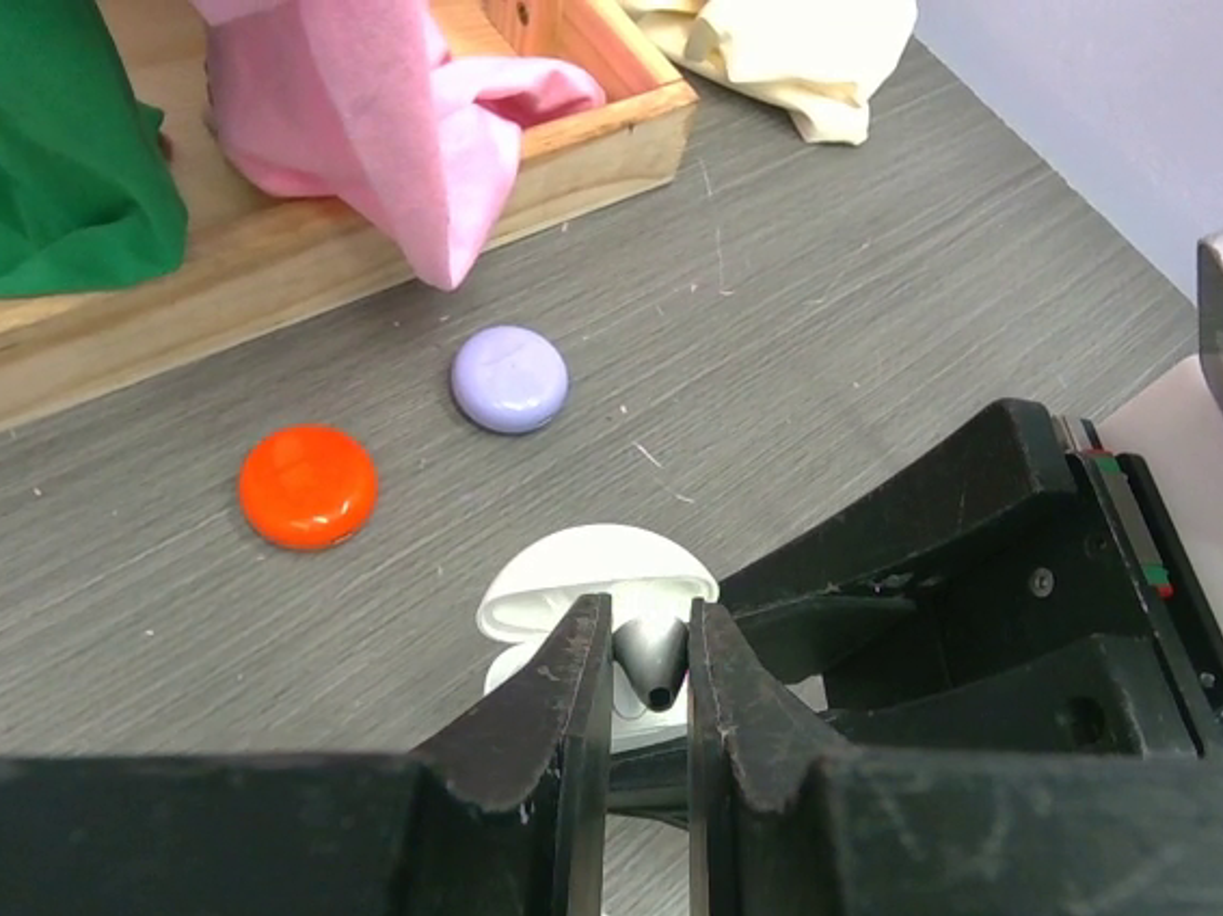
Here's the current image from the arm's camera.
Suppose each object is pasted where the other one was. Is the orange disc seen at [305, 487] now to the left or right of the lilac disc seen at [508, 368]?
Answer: right
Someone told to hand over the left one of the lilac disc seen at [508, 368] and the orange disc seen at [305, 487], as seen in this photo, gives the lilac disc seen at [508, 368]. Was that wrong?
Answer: yes
